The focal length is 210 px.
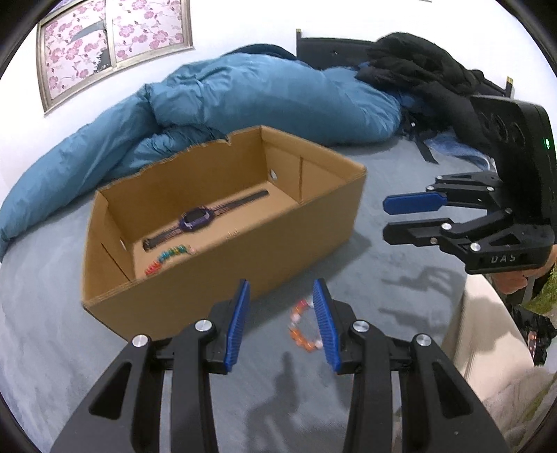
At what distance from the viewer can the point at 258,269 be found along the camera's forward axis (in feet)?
0.620

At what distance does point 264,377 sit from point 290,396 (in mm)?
30

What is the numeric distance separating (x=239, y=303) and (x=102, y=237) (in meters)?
0.208

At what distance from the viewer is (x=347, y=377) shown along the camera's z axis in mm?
160

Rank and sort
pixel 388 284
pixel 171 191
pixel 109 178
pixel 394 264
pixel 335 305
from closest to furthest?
pixel 335 305
pixel 388 284
pixel 394 264
pixel 171 191
pixel 109 178

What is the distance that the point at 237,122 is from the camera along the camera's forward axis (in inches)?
16.65

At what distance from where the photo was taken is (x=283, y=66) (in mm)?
379

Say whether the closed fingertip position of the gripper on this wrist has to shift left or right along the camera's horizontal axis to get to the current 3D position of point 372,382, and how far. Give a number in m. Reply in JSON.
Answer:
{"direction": "right", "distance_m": 0.028}

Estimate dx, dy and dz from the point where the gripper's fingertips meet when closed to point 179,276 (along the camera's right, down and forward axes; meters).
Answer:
(-0.068, -0.006, 0.005)

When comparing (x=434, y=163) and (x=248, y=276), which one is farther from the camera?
(x=434, y=163)

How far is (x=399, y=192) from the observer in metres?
0.377

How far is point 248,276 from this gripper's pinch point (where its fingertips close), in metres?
0.060

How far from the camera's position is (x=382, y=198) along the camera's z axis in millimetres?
364

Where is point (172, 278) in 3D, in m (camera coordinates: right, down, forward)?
(-0.073, 0.030, 0.133)

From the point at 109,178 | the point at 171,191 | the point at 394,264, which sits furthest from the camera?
the point at 109,178

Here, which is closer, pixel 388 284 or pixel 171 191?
pixel 388 284

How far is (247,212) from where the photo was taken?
0.339 metres

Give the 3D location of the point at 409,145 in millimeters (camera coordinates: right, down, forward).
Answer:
(436, -298, 569)

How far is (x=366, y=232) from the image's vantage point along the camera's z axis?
300 mm

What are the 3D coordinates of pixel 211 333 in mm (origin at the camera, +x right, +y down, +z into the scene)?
(-25, 37, 72)

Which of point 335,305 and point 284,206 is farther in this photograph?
point 284,206

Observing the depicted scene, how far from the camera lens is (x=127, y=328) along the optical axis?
13.1 cm

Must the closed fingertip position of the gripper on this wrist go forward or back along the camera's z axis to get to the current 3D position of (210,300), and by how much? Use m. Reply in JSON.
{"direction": "forward", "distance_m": 0.043}

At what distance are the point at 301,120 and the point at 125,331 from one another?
477 millimetres

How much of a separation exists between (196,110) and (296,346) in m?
0.494

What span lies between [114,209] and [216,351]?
0.302m

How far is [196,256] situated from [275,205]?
22.7 centimetres
